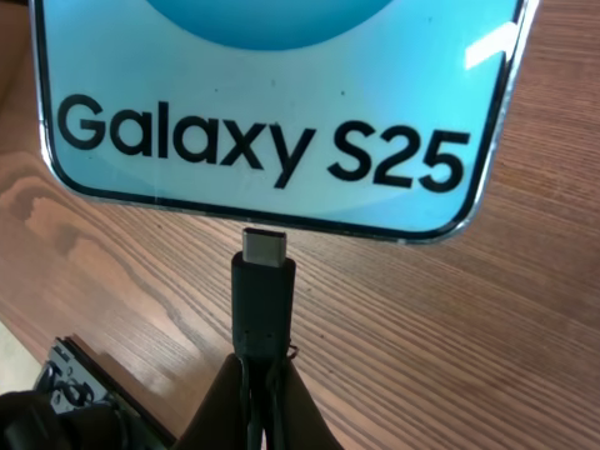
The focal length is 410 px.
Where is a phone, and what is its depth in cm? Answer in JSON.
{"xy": [276, 100], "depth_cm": 5.8}
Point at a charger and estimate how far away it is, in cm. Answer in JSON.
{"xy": [263, 294], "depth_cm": 8.5}
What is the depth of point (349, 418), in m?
0.338
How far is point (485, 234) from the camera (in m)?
0.316
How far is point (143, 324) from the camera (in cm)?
46.5
